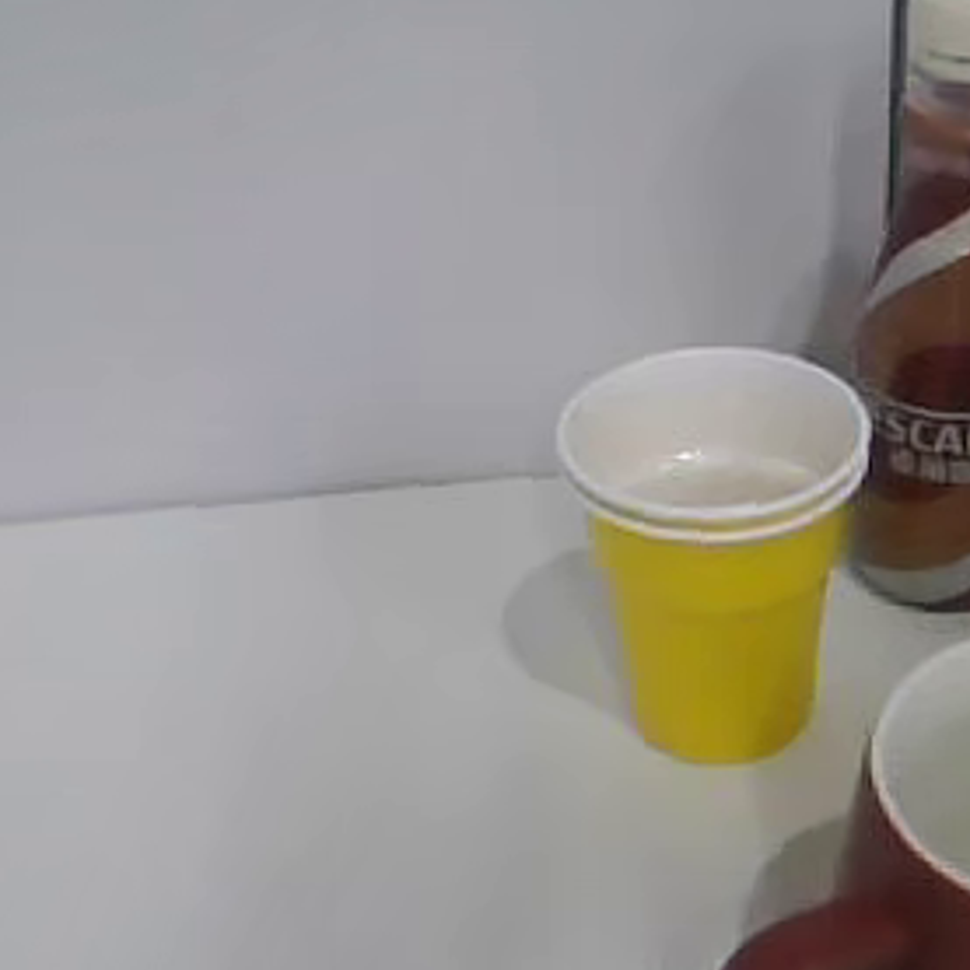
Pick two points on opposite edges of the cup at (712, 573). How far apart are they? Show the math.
Physical span ≈ 10.0 cm
Endpoints: (712, 351), (712, 761)
Span in pixels = 761 - 351 = 410 px
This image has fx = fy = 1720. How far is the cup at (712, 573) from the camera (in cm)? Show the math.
Depth = focal length × physical span / span in pixels = 1720 × 10.0 / 410 = 42.0 cm
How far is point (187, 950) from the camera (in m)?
0.388
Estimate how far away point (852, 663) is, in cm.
45.6
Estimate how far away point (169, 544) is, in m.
0.513
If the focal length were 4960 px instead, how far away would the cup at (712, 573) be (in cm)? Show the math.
Depth = focal length × physical span / span in pixels = 4960 × 10.0 / 410 = 121.0 cm
